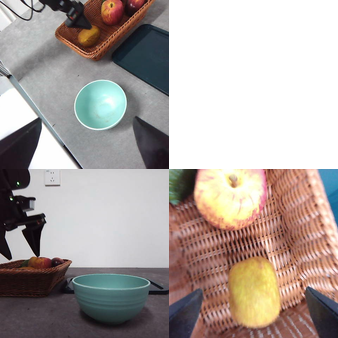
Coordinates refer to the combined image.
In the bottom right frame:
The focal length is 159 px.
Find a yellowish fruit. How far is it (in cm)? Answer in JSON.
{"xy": [252, 288], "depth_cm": 15.0}
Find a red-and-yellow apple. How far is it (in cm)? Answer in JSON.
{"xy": [230, 197], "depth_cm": 13.7}
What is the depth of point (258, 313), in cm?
15.1
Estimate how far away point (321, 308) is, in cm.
9.7
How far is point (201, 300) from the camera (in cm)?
12.1
